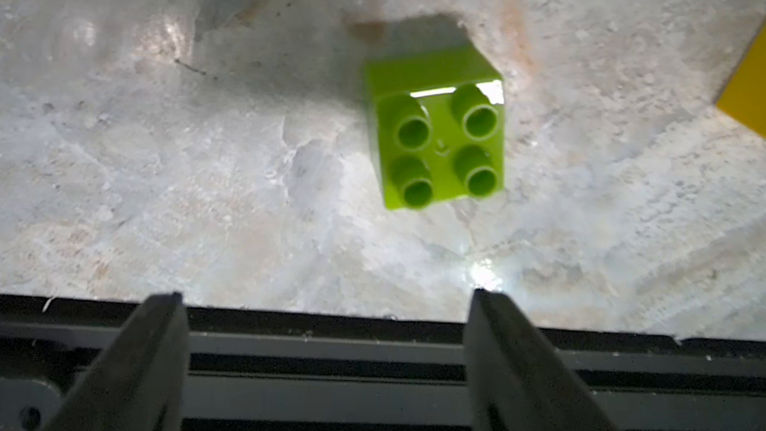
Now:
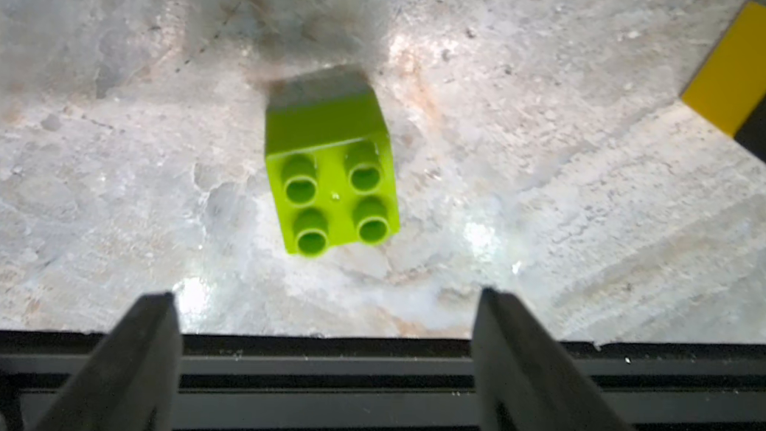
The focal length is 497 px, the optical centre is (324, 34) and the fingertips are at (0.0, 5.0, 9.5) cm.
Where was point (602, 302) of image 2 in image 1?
[686, 291]
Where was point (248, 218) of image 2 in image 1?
[333, 180]
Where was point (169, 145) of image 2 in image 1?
[261, 96]
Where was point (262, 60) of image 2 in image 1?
[365, 6]
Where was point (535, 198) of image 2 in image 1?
[627, 170]
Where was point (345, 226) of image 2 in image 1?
[449, 180]
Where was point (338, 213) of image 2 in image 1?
[441, 166]
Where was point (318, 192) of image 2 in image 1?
[430, 137]
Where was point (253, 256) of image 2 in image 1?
[334, 223]
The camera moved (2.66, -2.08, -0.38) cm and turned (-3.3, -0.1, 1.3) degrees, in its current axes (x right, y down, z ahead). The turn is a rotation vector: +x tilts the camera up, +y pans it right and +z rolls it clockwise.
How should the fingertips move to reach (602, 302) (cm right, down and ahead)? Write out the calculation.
Match in image 1: (686, 291)
Lens distortion: small
With the camera's turn undone = (686, 291) rotated by (3.3, 0.1, -1.3) degrees = (683, 248)
Shift in x = 683 − 602 = 81 px
Pixels from centre = 683 − 324 = 359 px
Depth = (focal length × move right − pixels from centre × move ahead) ÷ shift = (497 × 2.66 − 359 × (-0.38)) ÷ 81 = (1322.02 − (-136.42)) ÷ 81 = 1458.44 ÷ 81 = 18.0 cm
Right of the camera ≈ 10.1 cm
Down from the camera ≈ 9.1 cm
From the fingertips = (right, down, depth) − fingertips = (10.1, 9.1, 18.0) − (0.0, 5.0, 9.5) = (10.1, 4.1, 8.5) cm
Between the fingers? no
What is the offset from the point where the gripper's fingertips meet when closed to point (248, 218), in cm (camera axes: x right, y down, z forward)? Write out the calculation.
Match in image 1: (333, 180)
Lens distortion: small
With the camera's turn undone = (333, 180) rotated by (3.3, 0.1, -1.3) degrees = (337, 149)
Shift in x = 337 − 248 = 89 px
Pixels from centre = 337 − 324 = 13 px
Depth = (focal length × move right − pixels from centre × move ahead) ÷ shift = (497 × 2.66 − 13 × (-0.38)) ÷ 89 = (1322.02 − (-4.94)) ÷ 89 = 1326.96 ÷ 89 = 14.9 cm
Right of the camera ≈ -2.2 cm
Down from the camera ≈ 5.1 cm
From the fingertips = (right, down, depth) − fingertips = (-2.2, 5.1, 14.9) − (0.0, 5.0, 9.5) = (-2.2, 0.1, 5.4) cm
Between the fingers? no
